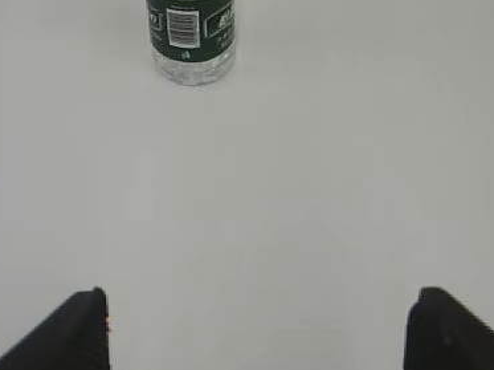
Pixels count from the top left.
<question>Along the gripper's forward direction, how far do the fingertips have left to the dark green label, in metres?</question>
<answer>0.334</answer>
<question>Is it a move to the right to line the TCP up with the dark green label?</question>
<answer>Nope</answer>
